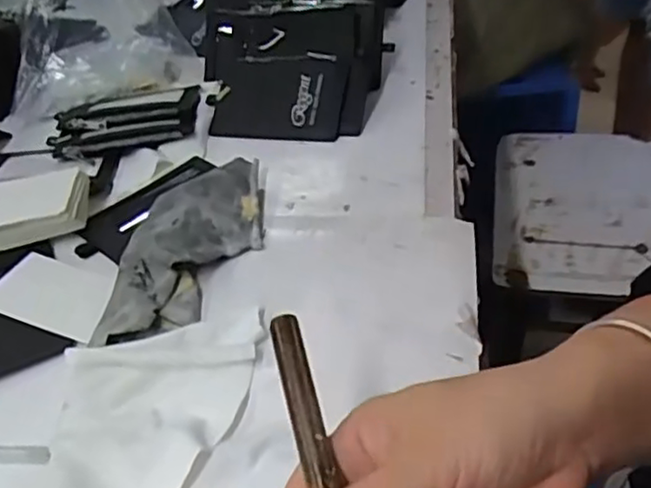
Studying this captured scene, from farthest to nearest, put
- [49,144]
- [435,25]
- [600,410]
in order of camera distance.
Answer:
[435,25]
[49,144]
[600,410]

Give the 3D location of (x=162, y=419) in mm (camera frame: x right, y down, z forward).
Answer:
(-82, 89, 342)

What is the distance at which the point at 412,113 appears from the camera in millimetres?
547

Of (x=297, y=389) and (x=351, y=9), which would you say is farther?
(x=351, y=9)

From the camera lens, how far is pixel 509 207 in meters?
0.90

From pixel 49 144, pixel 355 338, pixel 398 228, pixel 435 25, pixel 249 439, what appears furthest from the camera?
pixel 435 25

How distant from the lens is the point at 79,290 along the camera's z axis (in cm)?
42.1

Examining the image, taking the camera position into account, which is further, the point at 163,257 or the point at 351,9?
the point at 351,9

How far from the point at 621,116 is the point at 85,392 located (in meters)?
1.39

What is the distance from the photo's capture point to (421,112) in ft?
1.80

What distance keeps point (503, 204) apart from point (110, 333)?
643mm

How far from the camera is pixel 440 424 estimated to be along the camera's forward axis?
0.23 meters

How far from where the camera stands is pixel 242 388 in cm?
35.0

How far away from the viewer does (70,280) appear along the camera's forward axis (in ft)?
1.41

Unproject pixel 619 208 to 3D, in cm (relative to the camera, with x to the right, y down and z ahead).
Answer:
(38.7, -4.6, 87.3)

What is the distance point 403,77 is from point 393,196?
7.06 inches

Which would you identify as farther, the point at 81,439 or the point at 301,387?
the point at 81,439

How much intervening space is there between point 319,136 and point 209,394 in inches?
9.90

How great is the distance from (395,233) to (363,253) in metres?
0.03

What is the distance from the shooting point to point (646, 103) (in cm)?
142.4

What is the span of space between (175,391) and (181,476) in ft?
0.19

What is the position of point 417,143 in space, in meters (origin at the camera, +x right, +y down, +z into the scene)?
(0.071, -0.077, 0.511)

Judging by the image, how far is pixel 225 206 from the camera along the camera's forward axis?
17.80 inches
